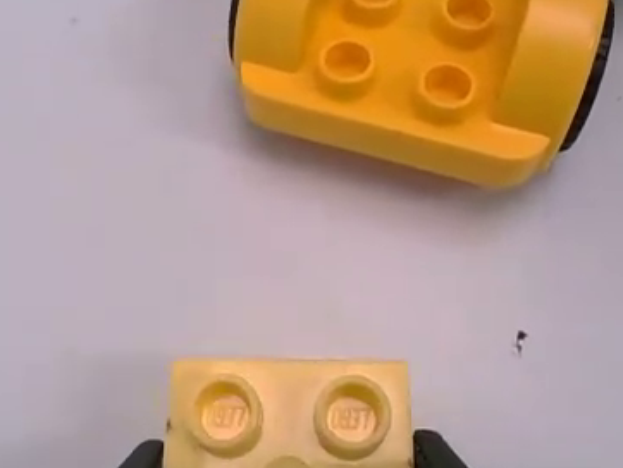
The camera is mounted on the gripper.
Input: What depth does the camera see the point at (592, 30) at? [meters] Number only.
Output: 0.100
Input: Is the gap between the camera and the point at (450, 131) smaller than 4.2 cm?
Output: No
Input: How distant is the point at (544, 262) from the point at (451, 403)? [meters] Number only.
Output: 0.030
